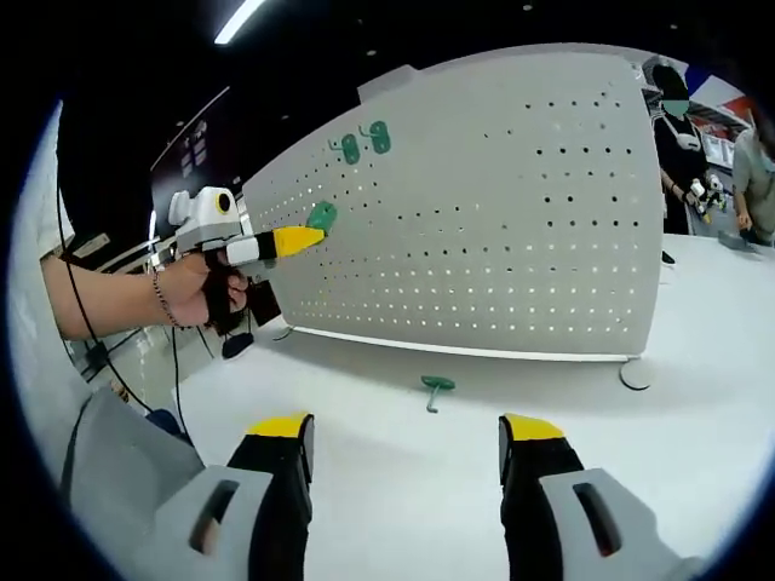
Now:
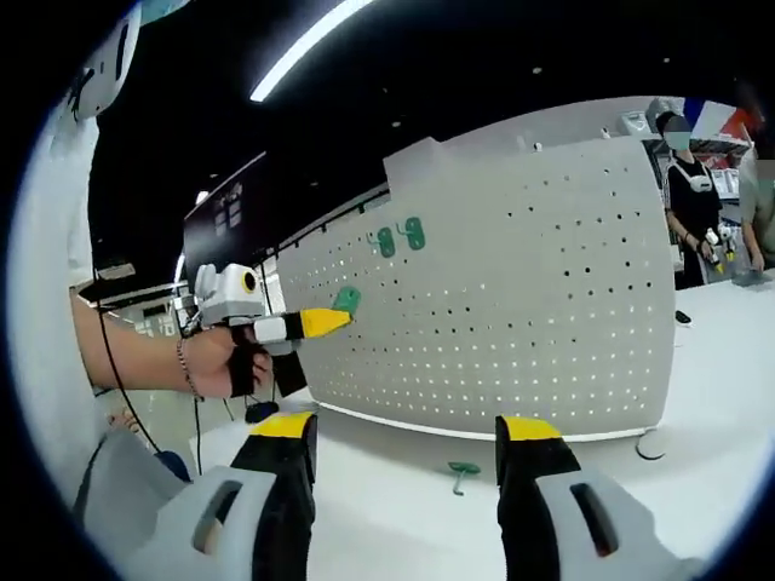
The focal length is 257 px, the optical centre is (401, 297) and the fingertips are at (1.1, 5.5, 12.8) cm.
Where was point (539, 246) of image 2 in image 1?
[518, 170]
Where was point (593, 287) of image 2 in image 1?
[576, 217]
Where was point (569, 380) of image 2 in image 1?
[547, 311]
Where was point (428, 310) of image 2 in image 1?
[400, 229]
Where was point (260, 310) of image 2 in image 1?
[235, 231]
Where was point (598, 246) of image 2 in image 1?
[583, 176]
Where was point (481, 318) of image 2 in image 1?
[455, 241]
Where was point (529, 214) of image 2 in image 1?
[509, 138]
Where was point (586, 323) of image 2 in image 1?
[567, 254]
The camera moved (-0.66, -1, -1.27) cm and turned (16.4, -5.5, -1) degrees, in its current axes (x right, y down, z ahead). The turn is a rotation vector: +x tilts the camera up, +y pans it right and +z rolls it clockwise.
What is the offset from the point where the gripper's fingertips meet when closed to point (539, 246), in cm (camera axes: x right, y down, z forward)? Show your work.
Same point in image 1: (518, 170)
Lens distortion: too large to triangulate
Depth by eye ≈ 25.6 cm
Right of the camera ≈ 15.6 cm
Down from the camera ≈ -5.8 cm
Offset = (right, down, depth) − fingertips = (15.6, -5.8, 25.6) − (1.1, 5.5, 12.8) = (14.5, -11.3, 12.8) cm
Between the fingers? no
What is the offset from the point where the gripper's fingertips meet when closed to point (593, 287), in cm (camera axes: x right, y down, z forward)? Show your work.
Same point in image 1: (576, 217)
Lens distortion: too large to triangulate
Depth by eye ≈ 22.6 cm
Right of the camera ≈ 21.3 cm
Down from the camera ≈ -1.1 cm
Offset = (right, down, depth) − fingertips = (21.3, -1.1, 22.6) − (1.1, 5.5, 12.8) = (20.2, -6.6, 9.8) cm
Between the fingers? no
